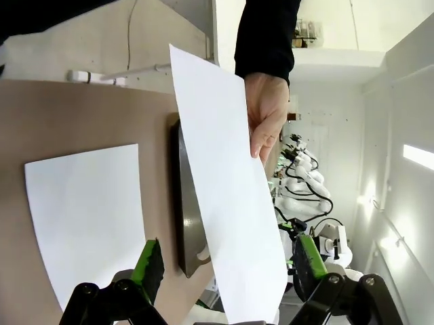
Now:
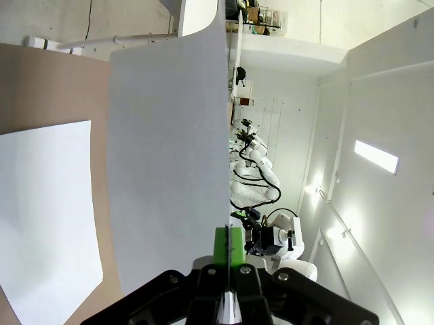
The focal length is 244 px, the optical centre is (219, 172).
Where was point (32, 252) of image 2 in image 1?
[84, 259]
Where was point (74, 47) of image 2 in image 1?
[117, 77]
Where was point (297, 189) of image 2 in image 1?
[351, 201]
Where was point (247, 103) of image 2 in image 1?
[294, 118]
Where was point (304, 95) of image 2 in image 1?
[350, 104]
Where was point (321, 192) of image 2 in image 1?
[374, 202]
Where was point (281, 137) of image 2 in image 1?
[331, 149]
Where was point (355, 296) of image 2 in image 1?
[410, 307]
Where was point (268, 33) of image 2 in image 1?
[306, 45]
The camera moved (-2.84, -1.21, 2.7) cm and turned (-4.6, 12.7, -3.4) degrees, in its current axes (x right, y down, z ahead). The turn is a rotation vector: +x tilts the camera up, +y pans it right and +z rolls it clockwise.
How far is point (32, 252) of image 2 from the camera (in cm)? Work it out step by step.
Match in image 1: (84, 259)
Lens distortion: too large to triangulate
Depth by eye ≈ 22.9 cm
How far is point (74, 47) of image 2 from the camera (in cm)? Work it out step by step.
Match in image 1: (117, 77)
Lens distortion: too large to triangulate
Depth by eye ≈ 112.5 cm
